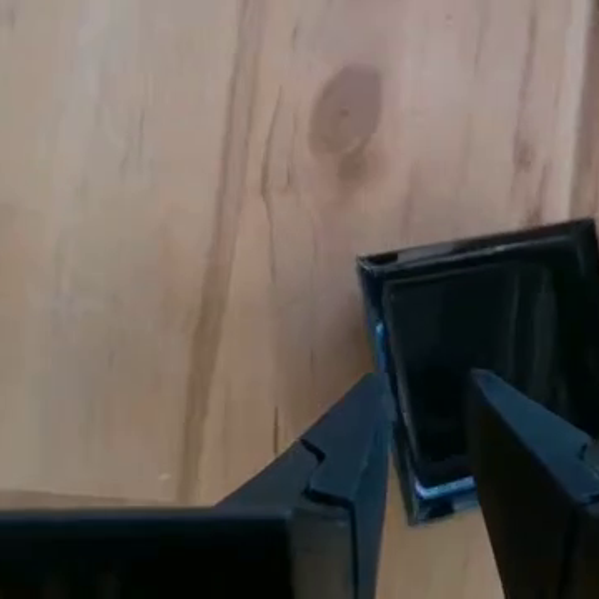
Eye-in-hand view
(1) Left/right offset of the square plate located at (x=504, y=351) with respect to the end effector, in centimetres? Roughly is fine.
Solution: It comes to 2 cm to the right.
